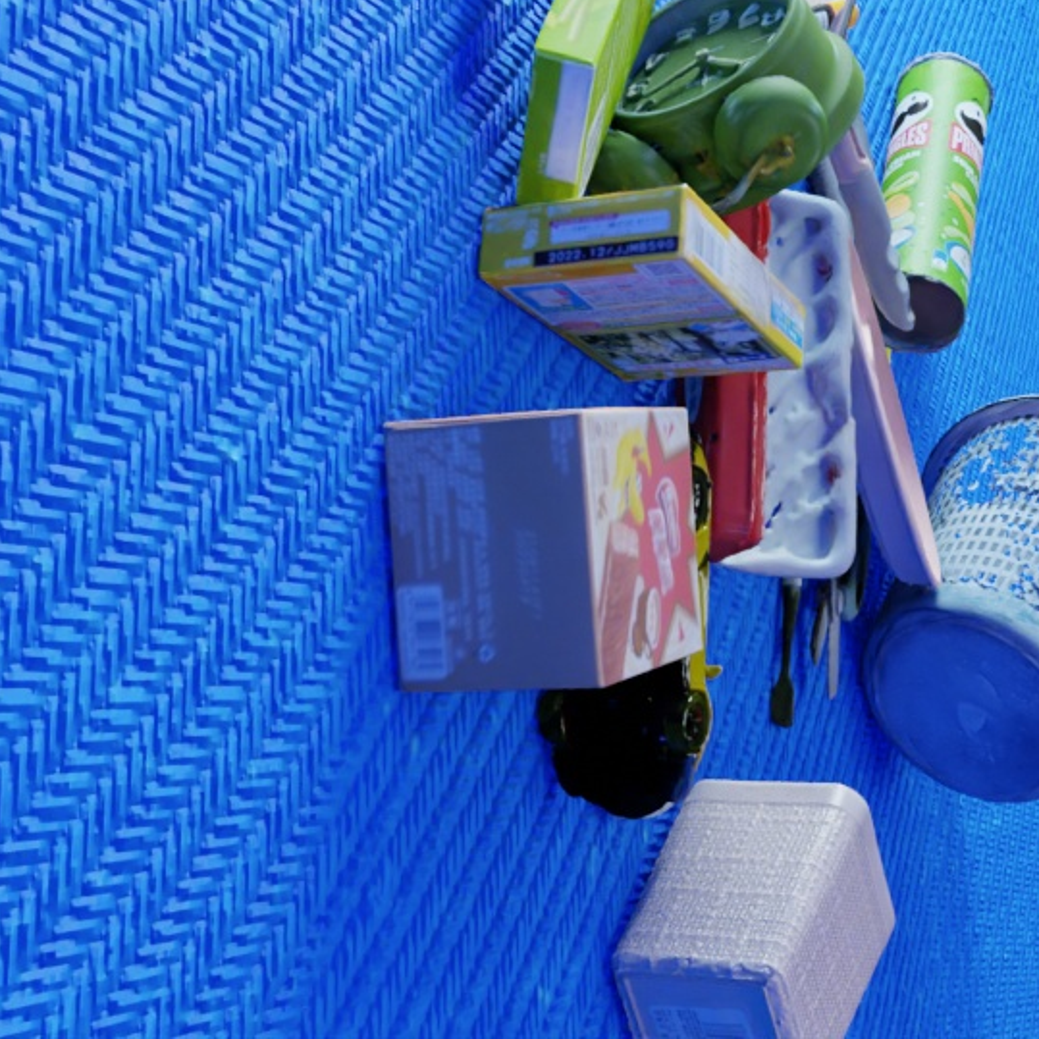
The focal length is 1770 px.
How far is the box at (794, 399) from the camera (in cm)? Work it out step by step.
Edge pixels: (836, 200), (779, 577)
Real span ~ 18.3 cm
Span in the image = sqrt((836 - 779)**2 + (577 - 200)**2) = 381 px
Distance = focal length * real span / span in the image = 1770 * 18.3 / 381 = 85.0 cm
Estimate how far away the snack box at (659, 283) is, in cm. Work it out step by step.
Edge pixels: (500, 293), (770, 271)
Real span ~ 11.1 cm
Span in the image = sqrt((770 - 500)**2 + (293 - 271)**2) = 271 px
Distance = focal length * real span / span in the image = 1770 * 11.1 / 271 = 72.5 cm
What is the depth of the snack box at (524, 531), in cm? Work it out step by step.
Edge pixels: (389, 549), (695, 549)
Real span ~ 10.9 cm
Span in the image = 695 - 389 = 306 px
Distance = focal length * real span / span in the image = 1770 * 10.9 / 306 = 63.0 cm
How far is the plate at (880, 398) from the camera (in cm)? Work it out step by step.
Edge pixels: (850, 258), (934, 589)
Real span ~ 19.6 cm
Span in the image = sqrt((934 - 850)**2 + (589 - 258)**2) = 341 px
Distance = focal length * real span / span in the image = 1770 * 19.6 / 341 = 101.7 cm
